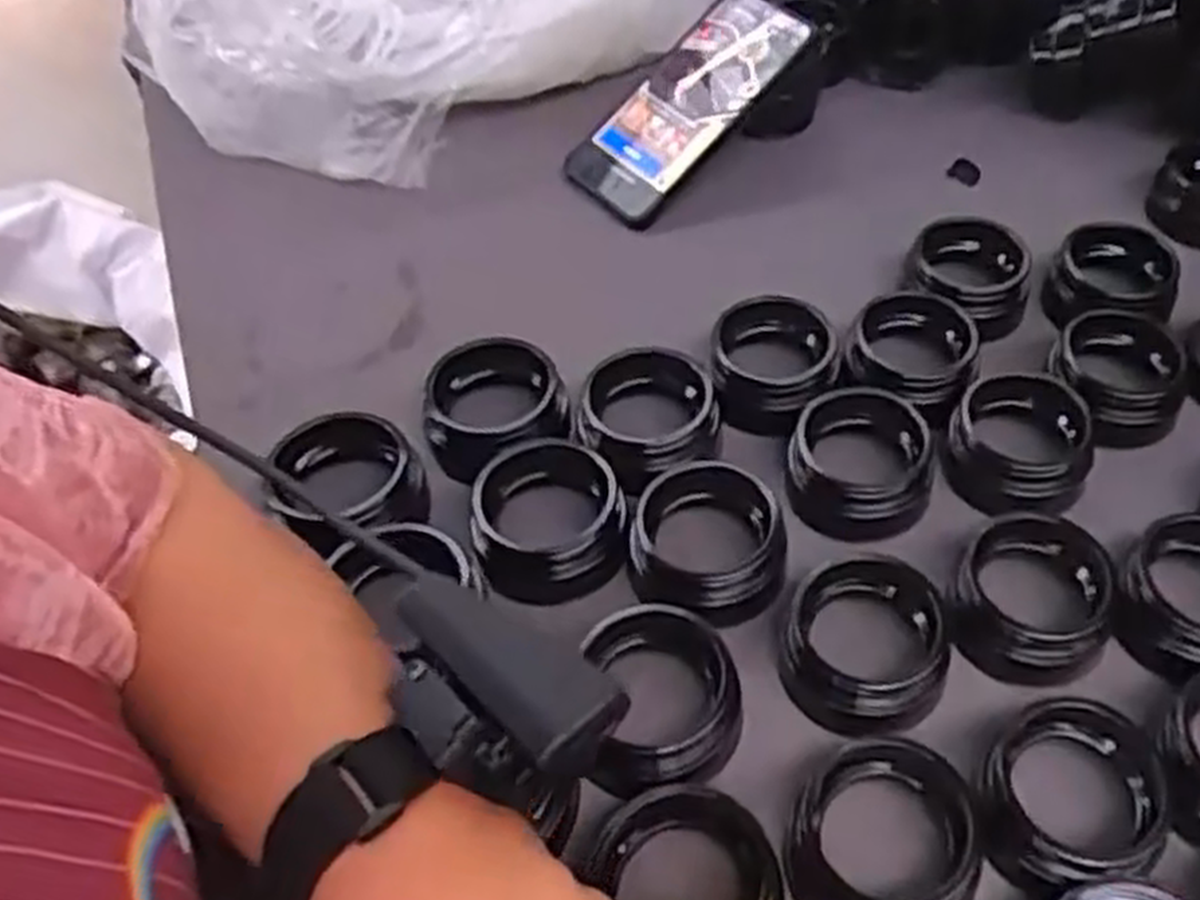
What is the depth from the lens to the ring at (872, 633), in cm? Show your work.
Edges: (864, 557), (864, 735)
True span across the view ≈ 7.0 cm
Apparent span = 735 - 557 = 178 px
Focal length ≈ 1070 px
Distance = focal length × true span / apparent span = 1070 × 7.0 / 178 = 42.1 cm
